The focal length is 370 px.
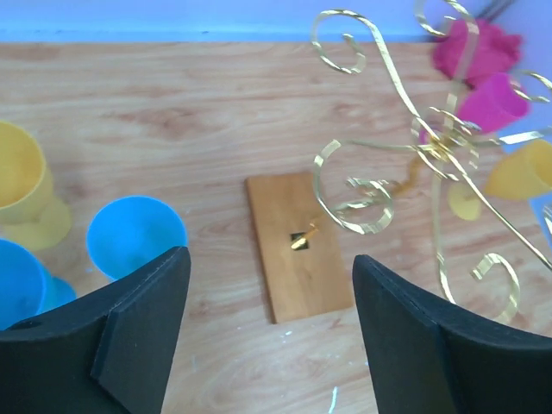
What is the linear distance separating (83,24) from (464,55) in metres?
0.719

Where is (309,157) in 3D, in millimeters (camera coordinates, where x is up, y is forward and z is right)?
(82, 619, 55)

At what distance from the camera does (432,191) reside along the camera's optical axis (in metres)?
0.675

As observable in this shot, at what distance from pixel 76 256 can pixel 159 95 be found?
0.877ft

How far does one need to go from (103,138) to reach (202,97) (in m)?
0.165

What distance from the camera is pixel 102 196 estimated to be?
490mm

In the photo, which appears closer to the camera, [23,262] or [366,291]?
[366,291]

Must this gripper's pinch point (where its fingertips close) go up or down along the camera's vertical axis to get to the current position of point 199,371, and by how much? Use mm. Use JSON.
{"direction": "down", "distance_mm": 184}

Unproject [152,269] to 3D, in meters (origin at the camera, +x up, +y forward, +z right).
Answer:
(-0.020, 0.117, -0.039)

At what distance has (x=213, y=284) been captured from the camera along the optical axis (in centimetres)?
49.8

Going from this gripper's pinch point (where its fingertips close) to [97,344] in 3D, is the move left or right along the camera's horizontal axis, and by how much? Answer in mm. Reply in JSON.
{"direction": "left", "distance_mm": 33}

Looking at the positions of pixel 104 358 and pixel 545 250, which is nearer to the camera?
pixel 104 358

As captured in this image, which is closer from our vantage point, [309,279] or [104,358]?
[104,358]

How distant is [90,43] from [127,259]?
1.217 ft

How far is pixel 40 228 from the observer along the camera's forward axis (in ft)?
1.475

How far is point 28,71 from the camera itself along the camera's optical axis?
0.513 metres

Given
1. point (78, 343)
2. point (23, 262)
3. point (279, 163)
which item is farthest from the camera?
point (279, 163)

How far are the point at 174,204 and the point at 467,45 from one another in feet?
2.244

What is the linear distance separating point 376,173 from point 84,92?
0.480 meters

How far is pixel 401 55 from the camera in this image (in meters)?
0.784

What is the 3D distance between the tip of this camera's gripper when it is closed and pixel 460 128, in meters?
0.200

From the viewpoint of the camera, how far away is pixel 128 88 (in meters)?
0.554

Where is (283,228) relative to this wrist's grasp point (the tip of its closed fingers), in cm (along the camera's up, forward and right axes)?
(-1.0, 38.9, 1.3)

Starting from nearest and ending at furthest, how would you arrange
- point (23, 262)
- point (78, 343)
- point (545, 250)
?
point (78, 343) < point (23, 262) < point (545, 250)

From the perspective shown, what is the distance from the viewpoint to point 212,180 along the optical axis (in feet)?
1.801

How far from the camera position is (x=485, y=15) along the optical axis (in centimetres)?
82.9

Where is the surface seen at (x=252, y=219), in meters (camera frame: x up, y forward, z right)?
(-0.018, 0.546, -0.035)
